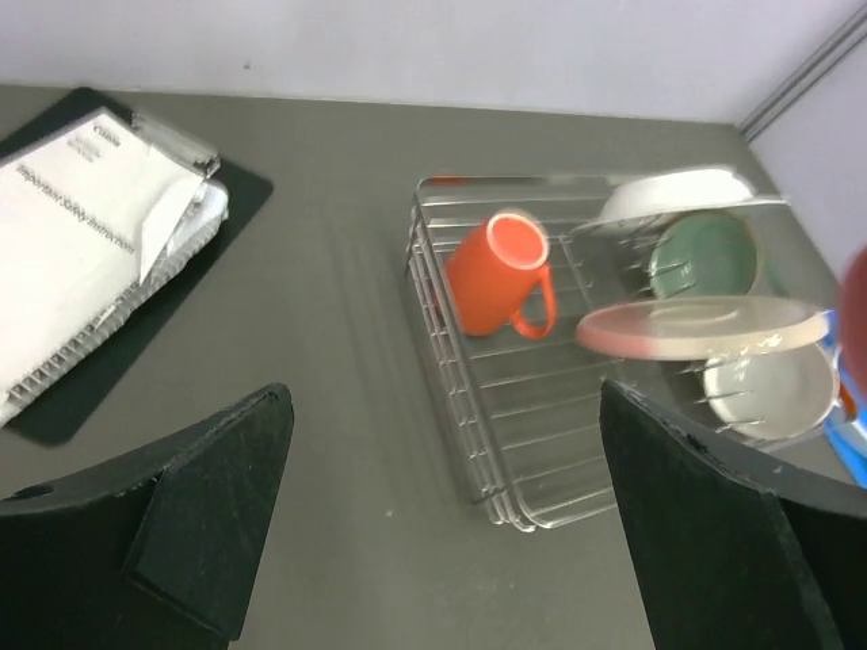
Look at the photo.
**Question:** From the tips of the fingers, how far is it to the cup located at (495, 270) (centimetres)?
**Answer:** ~29.8 cm.

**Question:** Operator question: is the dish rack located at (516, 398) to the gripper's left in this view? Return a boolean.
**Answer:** False

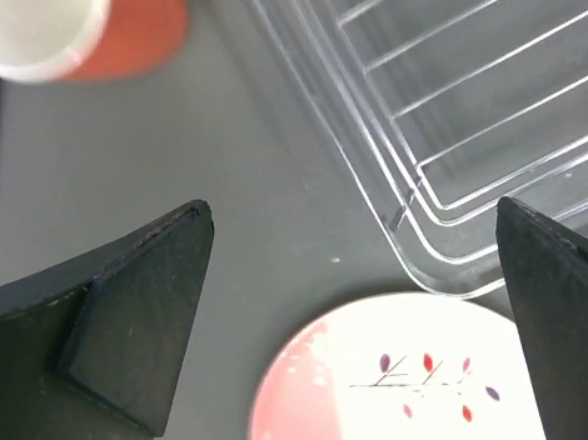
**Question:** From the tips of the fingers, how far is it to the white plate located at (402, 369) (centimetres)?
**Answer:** ~19.3 cm.

